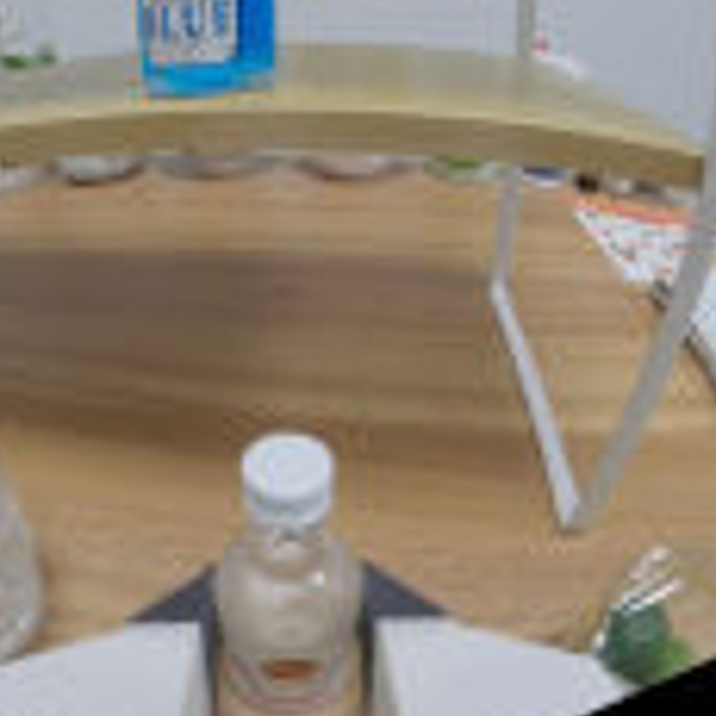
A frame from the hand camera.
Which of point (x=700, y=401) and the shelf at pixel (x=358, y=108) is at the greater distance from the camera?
Point (x=700, y=401)
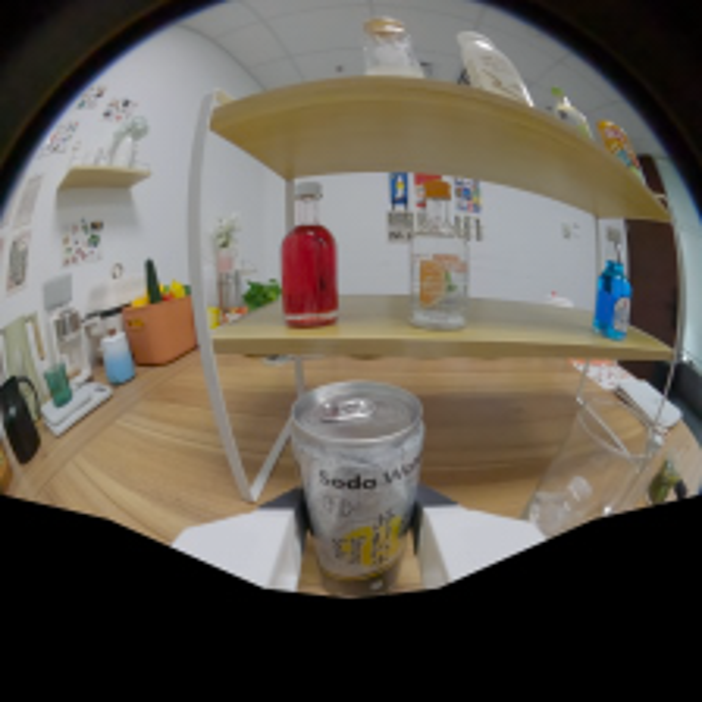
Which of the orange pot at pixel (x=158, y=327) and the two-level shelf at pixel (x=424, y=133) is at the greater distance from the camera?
The orange pot
